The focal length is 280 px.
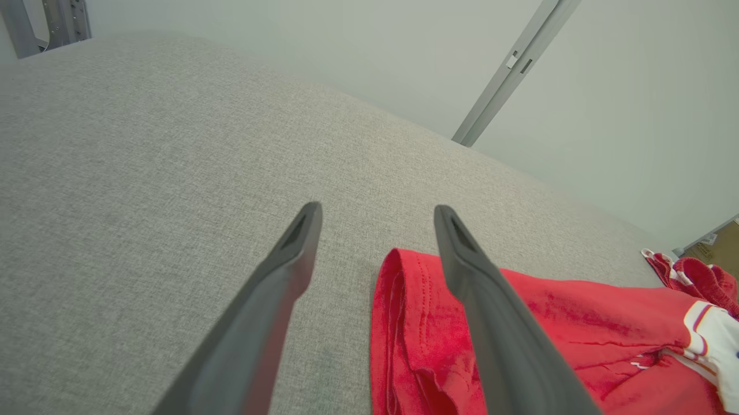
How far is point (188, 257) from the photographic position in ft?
0.520

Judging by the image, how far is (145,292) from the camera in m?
0.140

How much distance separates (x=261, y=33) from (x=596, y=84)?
76.1cm

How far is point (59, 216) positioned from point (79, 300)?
0.176 feet

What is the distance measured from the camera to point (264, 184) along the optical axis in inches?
8.43

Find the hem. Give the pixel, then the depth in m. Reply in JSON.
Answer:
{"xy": [392, 300], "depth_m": 0.181}

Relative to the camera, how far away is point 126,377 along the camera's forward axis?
118mm

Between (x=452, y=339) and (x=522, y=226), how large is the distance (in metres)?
0.193

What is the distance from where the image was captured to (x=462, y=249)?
87 millimetres

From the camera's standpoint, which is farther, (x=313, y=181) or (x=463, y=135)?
(x=463, y=135)

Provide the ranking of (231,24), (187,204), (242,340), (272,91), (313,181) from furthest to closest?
(231,24) > (272,91) > (313,181) > (187,204) > (242,340)

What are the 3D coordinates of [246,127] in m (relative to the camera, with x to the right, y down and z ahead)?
(-0.112, -0.066, 0.252)

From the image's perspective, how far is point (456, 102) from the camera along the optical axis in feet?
2.257

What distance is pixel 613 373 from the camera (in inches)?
8.23

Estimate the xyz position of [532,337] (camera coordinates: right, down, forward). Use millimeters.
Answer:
(36, 30, 61)

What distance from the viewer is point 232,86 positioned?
0.291 metres

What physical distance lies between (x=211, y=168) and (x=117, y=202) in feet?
0.199

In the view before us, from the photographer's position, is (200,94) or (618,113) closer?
(200,94)
